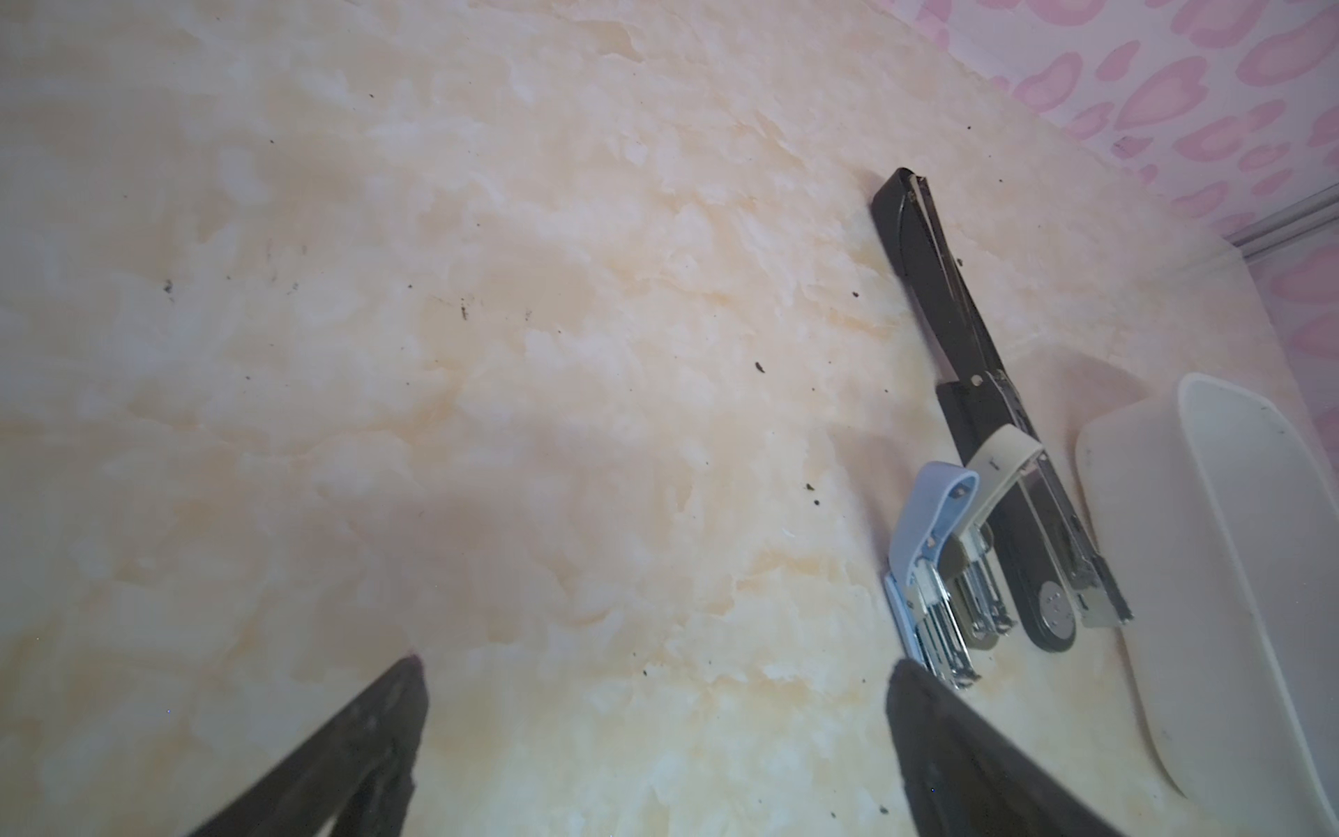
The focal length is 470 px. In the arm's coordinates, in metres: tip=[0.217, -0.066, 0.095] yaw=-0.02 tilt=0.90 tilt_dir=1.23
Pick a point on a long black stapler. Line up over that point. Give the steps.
Long black stapler: at (1048, 556)
Where the gripper would land: (555, 654)
Error right in the image ≈ 0.269 m
Error up in the image ≈ 0.039 m
Image right, in the arm's axes = (cos(yaw), sin(yaw)) = (cos(-0.02), sin(-0.02)) = (1.000, -0.020)
Image up, in the arm's axes = (-sin(yaw), cos(yaw)) = (0.020, 1.000)
Move = error right * image right + error up * image up = 0.269 * (1.000, -0.020) + 0.039 * (0.020, 1.000) = (0.270, 0.034) m
New position = tip + move = (0.217, -0.066) + (0.270, 0.034) = (0.487, -0.032) m
Length of the move = sqrt(0.270^2 + 0.034^2) = 0.272 m
Lined up before moving (within 0.02 m)? 0.272 >= 0.02, so no
